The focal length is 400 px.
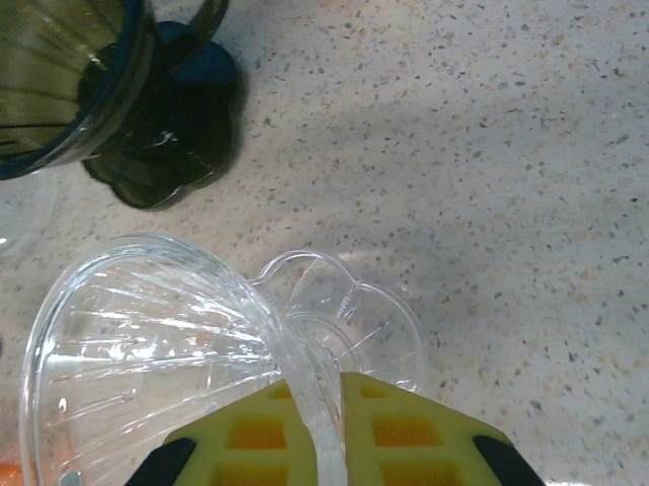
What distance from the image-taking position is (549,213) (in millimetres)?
157

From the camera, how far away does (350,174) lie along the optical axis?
0.180 meters

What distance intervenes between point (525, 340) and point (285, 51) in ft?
0.562

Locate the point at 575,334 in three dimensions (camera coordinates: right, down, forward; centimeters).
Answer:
(9.5, 3.4, 15.0)

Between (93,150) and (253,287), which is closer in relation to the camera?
(93,150)

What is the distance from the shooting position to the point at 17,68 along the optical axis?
0.168 m

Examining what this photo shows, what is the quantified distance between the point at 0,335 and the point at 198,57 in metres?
0.195

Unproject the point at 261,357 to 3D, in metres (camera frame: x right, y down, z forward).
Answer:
(-0.027, 0.046, 0.166)

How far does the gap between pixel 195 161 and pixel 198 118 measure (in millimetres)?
21

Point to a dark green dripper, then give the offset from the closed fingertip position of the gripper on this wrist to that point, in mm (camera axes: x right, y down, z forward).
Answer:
[61,82], offset (-122, -110, 86)

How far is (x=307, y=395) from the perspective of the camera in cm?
7.8

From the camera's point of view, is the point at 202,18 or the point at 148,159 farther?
the point at 148,159

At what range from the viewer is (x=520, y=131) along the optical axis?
163 mm

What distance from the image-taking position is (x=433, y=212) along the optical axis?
16.9 cm

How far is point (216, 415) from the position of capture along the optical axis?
0.230ft

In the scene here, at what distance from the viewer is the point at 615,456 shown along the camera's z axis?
5.64 inches

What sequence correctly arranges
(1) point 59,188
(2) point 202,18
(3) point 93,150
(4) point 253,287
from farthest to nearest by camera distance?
(1) point 59,188 > (4) point 253,287 > (2) point 202,18 > (3) point 93,150

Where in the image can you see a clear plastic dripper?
(152,335)

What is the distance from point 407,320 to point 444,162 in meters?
0.069
